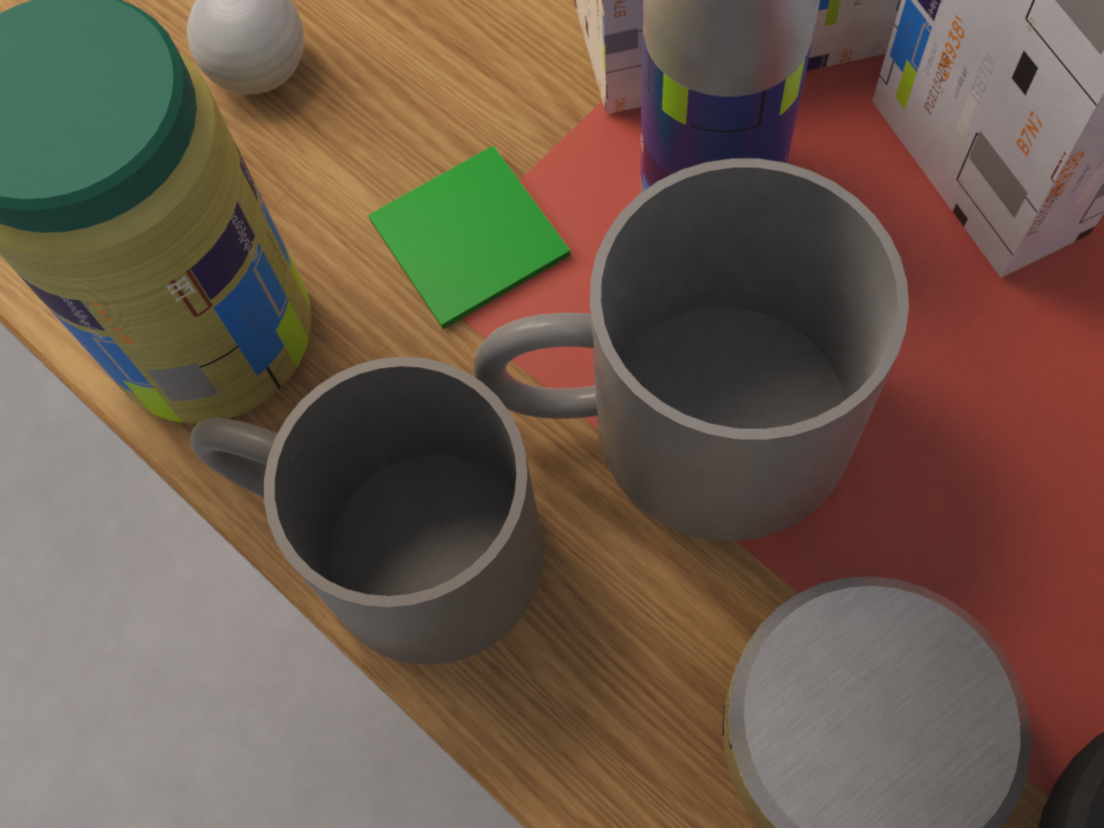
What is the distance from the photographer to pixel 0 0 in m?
0.53

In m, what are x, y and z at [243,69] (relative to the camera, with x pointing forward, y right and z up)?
(0.474, -0.113, 0.126)

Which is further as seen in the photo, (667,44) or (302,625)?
(302,625)

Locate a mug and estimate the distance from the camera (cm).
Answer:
[726,344], 44.7 cm

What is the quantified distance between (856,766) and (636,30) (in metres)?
0.25

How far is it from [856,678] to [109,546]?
100.2 centimetres

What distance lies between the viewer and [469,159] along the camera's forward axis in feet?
1.58

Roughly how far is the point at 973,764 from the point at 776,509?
0.302ft

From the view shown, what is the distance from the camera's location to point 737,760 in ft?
1.21

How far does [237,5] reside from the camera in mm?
467

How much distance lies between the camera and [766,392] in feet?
1.44

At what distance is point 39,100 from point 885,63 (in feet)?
0.94

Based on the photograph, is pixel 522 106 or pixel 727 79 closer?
pixel 727 79

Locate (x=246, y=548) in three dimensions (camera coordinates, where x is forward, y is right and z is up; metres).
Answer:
(0.433, -0.102, -0.045)

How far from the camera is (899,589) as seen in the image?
14.95 inches

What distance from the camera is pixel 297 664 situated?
3.869 ft

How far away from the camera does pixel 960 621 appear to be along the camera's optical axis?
37.5cm

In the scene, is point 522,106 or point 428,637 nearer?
point 428,637

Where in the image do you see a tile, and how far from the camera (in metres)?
(468,236), 0.469 metres
